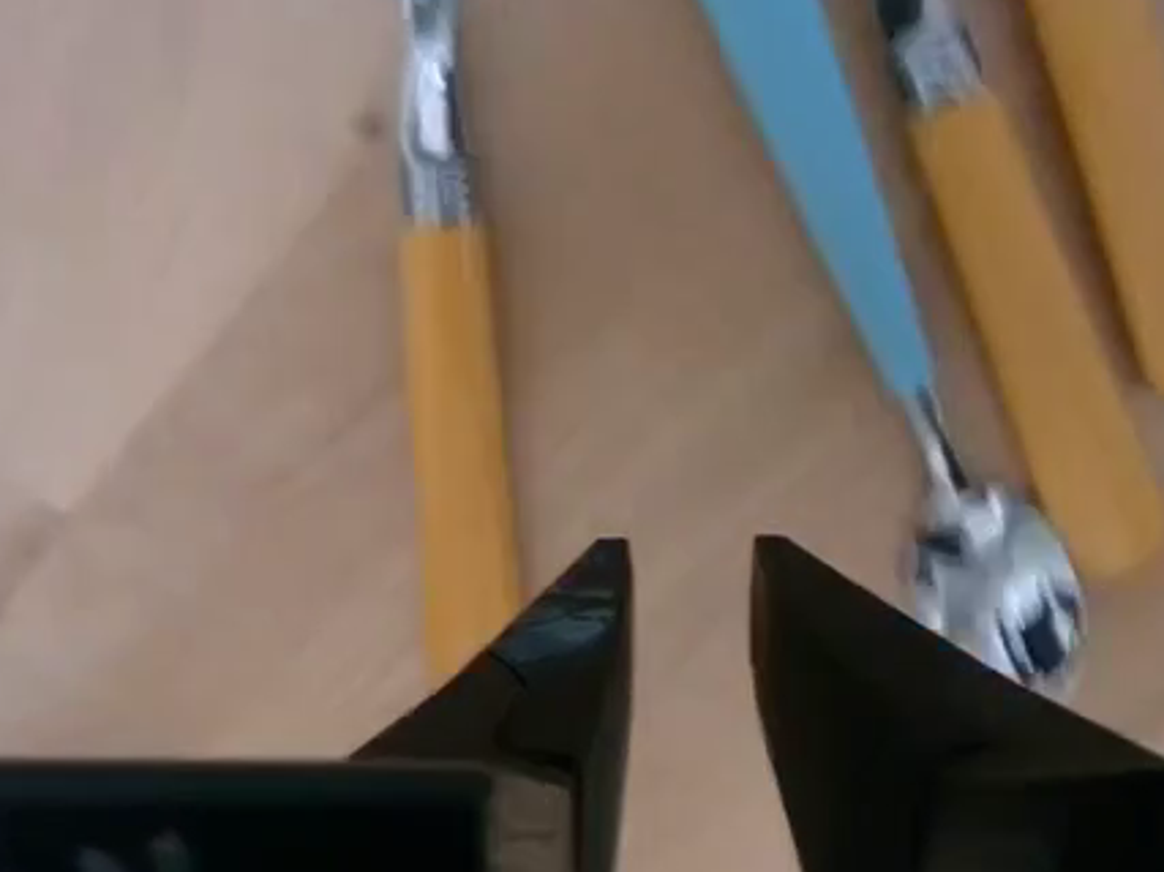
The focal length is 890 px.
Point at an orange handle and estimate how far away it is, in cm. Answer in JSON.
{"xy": [453, 396], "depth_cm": 14.4}
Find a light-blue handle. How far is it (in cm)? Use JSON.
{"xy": [816, 107], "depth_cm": 12.7}
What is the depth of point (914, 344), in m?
0.143
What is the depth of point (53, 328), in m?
0.145
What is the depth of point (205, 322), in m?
0.145
